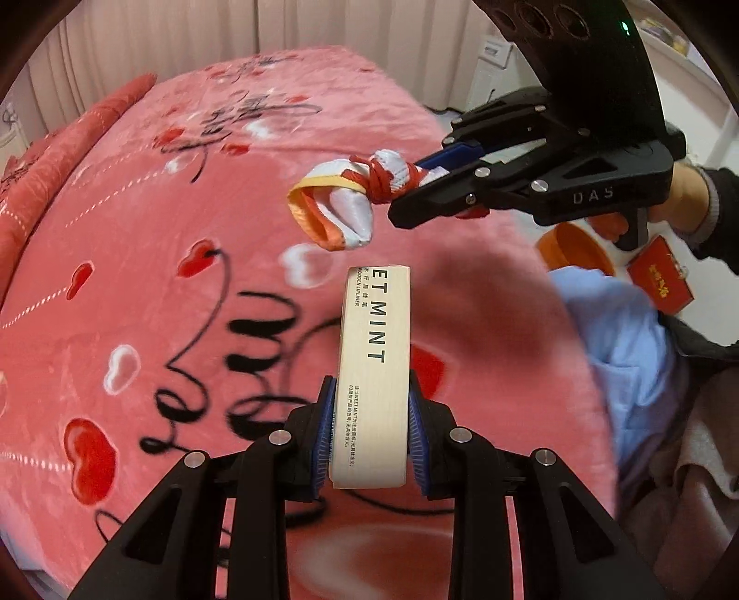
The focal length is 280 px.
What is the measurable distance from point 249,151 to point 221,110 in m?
0.273

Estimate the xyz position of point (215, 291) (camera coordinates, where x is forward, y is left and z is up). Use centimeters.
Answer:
(21.6, 12.7, 2.2)

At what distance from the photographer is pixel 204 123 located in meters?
0.395

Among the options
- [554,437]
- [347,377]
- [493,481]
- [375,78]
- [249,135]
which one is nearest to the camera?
[493,481]

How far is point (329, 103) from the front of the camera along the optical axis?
16.47 inches

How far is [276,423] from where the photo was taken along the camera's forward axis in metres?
0.172

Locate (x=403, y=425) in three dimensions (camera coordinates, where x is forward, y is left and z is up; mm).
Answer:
(98, -13, -39)

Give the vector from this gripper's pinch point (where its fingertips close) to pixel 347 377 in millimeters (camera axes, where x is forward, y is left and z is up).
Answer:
(-27, 7, 13)

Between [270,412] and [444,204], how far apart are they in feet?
0.531

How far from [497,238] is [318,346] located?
21.3cm

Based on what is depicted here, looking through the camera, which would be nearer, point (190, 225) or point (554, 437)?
point (554, 437)

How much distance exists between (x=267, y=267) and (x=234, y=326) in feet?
0.188

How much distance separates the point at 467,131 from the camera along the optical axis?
5.17 inches

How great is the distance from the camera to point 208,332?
0.198m

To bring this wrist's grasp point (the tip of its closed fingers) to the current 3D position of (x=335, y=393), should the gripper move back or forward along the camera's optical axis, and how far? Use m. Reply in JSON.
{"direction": "back", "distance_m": 0.025}

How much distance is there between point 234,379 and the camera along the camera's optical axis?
0.603ft

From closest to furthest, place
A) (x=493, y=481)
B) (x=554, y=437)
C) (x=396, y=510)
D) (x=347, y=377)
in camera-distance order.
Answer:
1. (x=493, y=481)
2. (x=347, y=377)
3. (x=396, y=510)
4. (x=554, y=437)

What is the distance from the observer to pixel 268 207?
26.5 centimetres

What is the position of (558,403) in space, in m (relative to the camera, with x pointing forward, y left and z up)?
(0.184, -0.153, -0.068)

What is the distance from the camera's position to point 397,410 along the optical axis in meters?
0.100

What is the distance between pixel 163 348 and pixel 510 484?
9.64 inches

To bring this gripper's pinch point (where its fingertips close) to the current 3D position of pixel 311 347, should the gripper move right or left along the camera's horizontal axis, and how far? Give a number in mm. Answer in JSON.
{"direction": "left", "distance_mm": 39}

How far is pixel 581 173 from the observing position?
0.082 meters

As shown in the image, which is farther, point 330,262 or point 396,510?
point 330,262

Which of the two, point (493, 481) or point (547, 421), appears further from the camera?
point (547, 421)

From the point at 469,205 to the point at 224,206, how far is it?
26.4 cm

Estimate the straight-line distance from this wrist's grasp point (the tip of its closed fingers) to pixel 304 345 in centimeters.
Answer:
8.3
